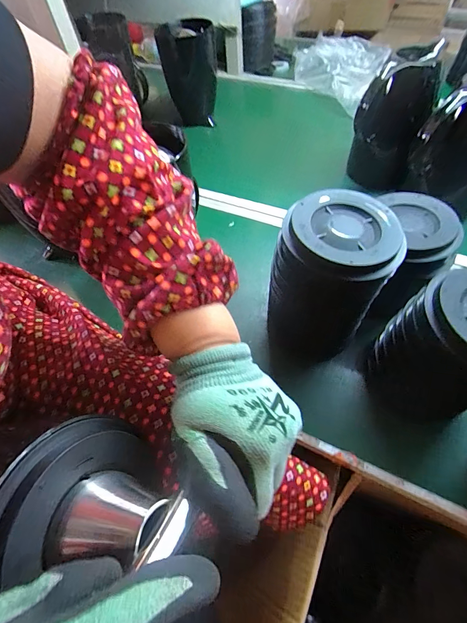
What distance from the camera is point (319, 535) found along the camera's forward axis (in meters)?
0.352

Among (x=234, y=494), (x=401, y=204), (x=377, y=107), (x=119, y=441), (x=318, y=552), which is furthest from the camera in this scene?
(x=377, y=107)

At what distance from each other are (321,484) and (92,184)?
32.0 cm

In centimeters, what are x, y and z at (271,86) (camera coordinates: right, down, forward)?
(10.9, -65.1, 93.2)

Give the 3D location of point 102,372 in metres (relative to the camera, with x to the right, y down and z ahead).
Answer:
(-0.123, 0.057, 0.302)

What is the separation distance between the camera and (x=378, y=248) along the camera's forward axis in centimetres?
30.6

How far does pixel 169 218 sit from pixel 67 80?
10.1cm

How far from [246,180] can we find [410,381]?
65.4 cm

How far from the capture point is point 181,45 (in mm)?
697

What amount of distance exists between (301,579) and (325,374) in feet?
0.728

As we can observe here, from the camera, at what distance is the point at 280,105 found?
2.970 feet

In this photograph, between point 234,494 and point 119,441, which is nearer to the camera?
point 234,494

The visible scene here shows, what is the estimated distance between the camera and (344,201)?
0.345 m

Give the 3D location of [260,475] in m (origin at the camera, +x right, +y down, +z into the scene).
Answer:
(0.016, 0.097, 0.191)

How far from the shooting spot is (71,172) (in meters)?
0.204

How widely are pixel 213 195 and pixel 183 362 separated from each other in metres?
0.488

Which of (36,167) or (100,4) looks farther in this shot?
(100,4)

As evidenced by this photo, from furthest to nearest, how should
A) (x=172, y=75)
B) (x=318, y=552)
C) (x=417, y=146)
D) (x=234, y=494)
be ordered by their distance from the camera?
(x=172, y=75)
(x=417, y=146)
(x=318, y=552)
(x=234, y=494)

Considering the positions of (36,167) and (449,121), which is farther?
(449,121)

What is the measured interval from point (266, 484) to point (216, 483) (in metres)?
0.038

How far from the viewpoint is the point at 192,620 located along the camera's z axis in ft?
1.253

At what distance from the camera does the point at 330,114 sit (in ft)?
2.604

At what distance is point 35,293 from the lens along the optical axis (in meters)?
0.400
